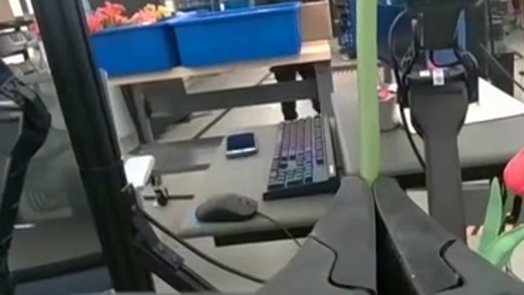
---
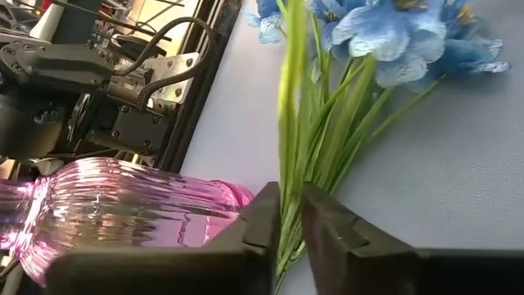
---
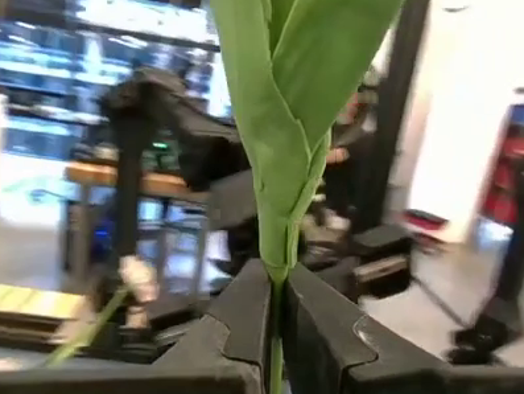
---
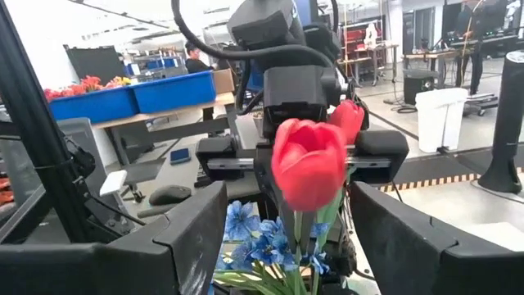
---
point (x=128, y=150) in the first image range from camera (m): 2.94
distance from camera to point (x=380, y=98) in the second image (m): 0.14
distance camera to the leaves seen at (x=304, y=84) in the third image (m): 0.09
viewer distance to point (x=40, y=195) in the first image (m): 1.91
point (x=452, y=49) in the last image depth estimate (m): 3.65
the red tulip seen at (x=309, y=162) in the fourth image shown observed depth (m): 0.14
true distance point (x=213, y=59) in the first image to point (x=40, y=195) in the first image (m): 0.87
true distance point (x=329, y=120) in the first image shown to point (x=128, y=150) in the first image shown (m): 1.98
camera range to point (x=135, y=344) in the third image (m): 0.66
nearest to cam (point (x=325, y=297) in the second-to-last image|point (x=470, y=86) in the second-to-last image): point (x=325, y=297) in the second-to-last image
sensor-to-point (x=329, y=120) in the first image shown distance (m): 1.23
